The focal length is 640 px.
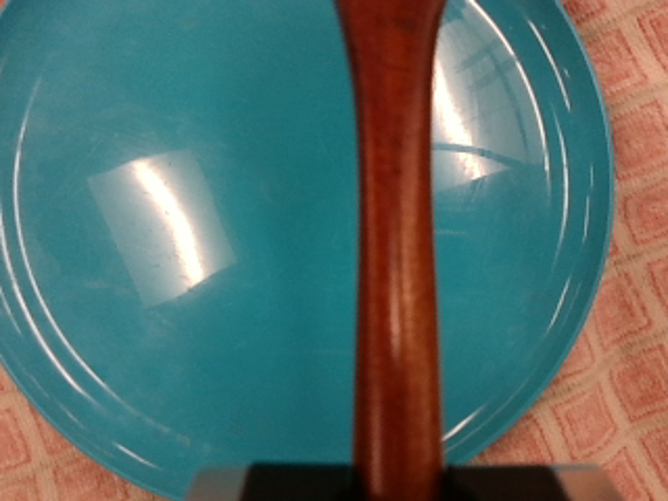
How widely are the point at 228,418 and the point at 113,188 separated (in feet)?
0.233

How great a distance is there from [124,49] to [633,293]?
0.517 feet

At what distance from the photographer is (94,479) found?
17.9 centimetres

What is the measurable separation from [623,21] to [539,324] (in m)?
0.085

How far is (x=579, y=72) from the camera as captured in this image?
0.574 ft

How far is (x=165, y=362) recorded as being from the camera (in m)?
0.176

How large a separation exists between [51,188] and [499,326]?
12.9 centimetres

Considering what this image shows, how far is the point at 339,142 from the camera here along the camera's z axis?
6.96 inches

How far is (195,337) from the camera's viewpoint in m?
0.176

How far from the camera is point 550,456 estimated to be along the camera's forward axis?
6.83 inches

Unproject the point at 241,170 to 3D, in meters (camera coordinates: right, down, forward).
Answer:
(-0.029, -0.022, 0.177)

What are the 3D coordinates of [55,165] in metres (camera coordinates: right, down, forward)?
(-0.080, -0.023, 0.179)

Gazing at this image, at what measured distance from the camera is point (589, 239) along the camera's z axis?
17.3cm

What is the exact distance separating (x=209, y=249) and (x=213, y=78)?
4.8cm

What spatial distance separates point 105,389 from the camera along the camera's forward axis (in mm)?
176

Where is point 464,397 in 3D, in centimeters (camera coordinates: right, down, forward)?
(3.2, 4.0, 17.2)

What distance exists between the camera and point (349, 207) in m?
0.176

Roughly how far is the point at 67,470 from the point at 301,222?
95 mm
